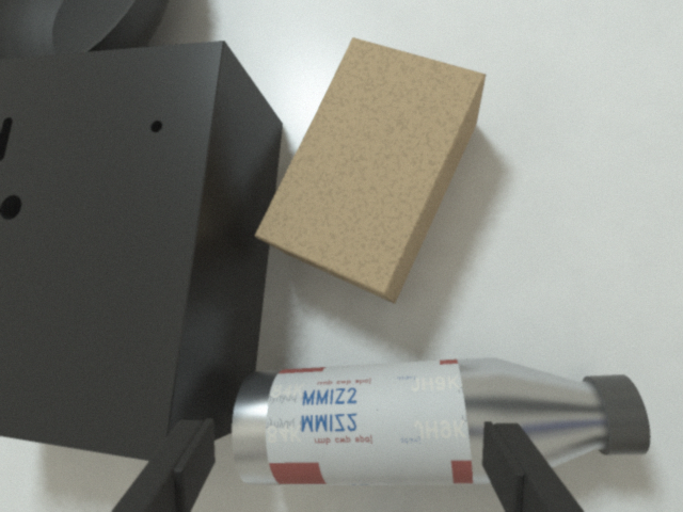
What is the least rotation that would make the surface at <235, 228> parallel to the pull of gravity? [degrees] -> 0°
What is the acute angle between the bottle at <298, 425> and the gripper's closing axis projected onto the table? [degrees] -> 4°
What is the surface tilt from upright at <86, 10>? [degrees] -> 90°
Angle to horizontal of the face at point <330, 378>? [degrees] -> 57°
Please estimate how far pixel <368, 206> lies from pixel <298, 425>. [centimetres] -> 9.6 cm
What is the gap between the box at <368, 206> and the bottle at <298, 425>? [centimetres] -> 2.8 cm
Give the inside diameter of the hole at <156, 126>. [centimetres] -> 0.6 cm
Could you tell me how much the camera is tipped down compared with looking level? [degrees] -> 73°
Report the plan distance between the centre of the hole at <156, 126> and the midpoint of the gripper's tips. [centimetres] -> 14.9 cm
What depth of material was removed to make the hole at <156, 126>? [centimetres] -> 0.5 cm
